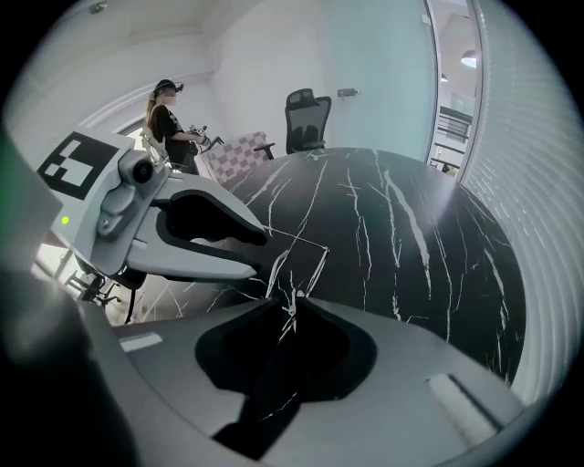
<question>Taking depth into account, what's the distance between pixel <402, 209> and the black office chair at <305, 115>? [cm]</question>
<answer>About 147.1 cm apart.</answer>
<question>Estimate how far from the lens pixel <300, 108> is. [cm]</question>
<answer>About 112.1 cm from the camera.</answer>
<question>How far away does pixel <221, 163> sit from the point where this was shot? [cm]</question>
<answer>114.2 cm or so.</answer>
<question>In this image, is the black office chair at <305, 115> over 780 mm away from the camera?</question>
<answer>yes</answer>
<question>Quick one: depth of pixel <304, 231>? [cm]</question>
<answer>Looks like 22.0 cm.</answer>
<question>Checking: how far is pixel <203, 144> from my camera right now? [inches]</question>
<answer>The camera is 46.0 in from pixel <203, 144>.</answer>
